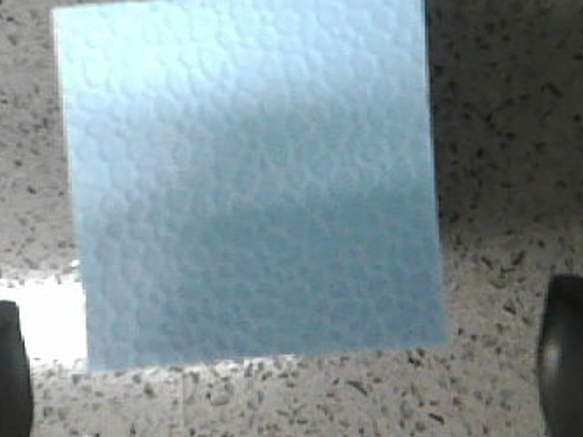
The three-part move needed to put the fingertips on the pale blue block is one centimetre to the left, one centimetre up and three centimetres forward.
